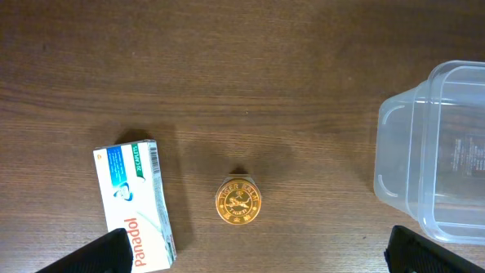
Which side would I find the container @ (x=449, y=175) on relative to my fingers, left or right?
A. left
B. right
B
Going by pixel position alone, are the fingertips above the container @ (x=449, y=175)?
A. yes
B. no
B
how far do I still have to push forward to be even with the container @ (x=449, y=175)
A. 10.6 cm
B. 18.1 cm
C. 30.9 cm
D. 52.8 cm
B
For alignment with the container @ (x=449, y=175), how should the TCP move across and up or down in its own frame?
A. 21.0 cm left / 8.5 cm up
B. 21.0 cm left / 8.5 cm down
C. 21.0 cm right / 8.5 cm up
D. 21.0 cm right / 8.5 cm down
D
